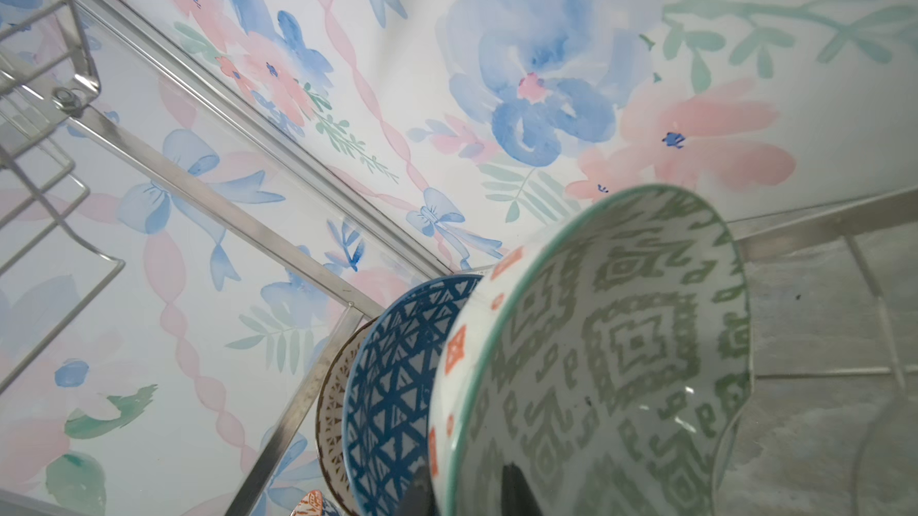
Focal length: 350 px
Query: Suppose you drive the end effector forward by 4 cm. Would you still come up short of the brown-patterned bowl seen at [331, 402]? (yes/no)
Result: Yes.
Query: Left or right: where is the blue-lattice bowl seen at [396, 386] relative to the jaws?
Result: left
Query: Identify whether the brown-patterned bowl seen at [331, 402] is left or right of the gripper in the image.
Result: left
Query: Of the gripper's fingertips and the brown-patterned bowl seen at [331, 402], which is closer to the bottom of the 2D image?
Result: The gripper's fingertips.
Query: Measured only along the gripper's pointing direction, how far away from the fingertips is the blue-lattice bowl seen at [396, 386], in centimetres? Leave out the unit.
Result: 4.3
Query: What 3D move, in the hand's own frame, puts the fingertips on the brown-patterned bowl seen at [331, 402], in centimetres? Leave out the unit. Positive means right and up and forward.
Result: -6.7, -3.9, 7.1
